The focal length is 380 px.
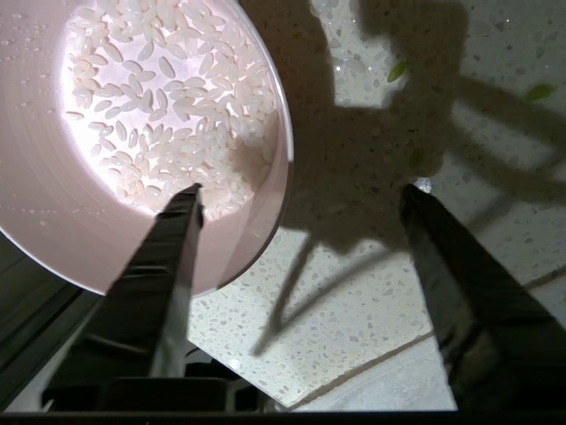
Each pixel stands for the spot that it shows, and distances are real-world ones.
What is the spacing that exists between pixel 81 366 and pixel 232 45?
119 mm

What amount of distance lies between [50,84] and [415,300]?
0.618 feet

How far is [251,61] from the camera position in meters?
0.14

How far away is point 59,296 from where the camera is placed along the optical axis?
2.959 feet

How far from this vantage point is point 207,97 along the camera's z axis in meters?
0.15

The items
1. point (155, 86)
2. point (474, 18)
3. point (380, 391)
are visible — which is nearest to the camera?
point (474, 18)

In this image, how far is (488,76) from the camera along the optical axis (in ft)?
0.44

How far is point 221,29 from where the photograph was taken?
0.14 m

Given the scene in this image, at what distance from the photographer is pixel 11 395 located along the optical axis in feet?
2.54

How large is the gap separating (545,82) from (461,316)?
0.10 m

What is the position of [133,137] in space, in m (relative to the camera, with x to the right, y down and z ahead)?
(-0.067, -0.033, 0.169)

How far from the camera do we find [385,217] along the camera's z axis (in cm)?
16.5

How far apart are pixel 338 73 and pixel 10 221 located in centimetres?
14.1

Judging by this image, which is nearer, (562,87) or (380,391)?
(562,87)

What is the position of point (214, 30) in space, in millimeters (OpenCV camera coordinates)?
(-25, -67, 140)

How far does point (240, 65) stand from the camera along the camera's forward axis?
14.4cm

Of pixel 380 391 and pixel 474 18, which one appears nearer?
pixel 474 18

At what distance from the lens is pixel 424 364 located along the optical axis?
190 mm

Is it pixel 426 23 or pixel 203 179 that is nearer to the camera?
pixel 426 23

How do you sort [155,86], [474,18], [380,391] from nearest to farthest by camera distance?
[474,18] < [155,86] < [380,391]

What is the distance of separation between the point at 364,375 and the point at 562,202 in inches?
4.87

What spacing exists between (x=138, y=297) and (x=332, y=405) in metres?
0.17

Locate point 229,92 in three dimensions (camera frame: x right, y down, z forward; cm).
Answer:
(-2.1, -4.7, 15.0)
